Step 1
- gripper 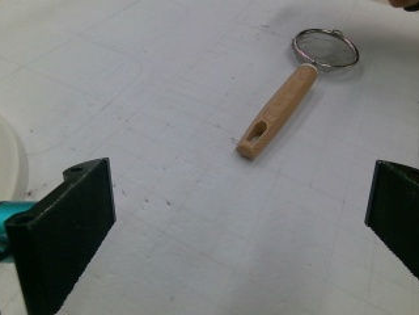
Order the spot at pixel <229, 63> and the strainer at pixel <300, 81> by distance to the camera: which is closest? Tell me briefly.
Closer: the strainer at pixel <300, 81>
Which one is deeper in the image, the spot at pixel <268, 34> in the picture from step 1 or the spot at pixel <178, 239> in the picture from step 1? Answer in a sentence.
That would be the spot at pixel <268, 34> in the picture from step 1.
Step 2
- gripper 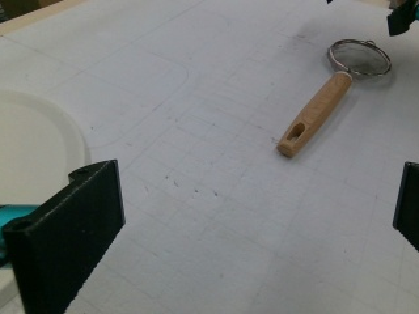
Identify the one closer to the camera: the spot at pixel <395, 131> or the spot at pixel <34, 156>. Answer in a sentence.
It's the spot at pixel <34, 156>.
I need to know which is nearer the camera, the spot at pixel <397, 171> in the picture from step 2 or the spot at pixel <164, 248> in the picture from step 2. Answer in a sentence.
The spot at pixel <164, 248> in the picture from step 2 is closer to the camera.
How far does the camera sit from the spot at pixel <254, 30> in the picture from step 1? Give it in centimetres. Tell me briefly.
Somewhere near 35.2 centimetres.
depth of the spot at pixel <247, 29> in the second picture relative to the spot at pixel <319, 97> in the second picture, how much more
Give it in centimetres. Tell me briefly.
Roughly 12.6 centimetres farther from the camera.
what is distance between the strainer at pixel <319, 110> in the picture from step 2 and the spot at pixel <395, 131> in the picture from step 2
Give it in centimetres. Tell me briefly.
roughly 7.9 centimetres
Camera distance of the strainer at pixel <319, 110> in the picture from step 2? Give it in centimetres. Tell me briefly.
Estimated at 24.5 centimetres.
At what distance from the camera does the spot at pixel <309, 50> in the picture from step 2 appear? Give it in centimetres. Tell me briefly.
Estimated at 35.2 centimetres.
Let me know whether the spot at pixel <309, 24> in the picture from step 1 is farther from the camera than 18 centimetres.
Yep.
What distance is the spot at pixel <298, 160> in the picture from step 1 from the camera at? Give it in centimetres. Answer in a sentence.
I'd say 21.9 centimetres.
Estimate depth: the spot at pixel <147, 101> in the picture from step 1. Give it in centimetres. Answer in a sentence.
That's 25.1 centimetres.
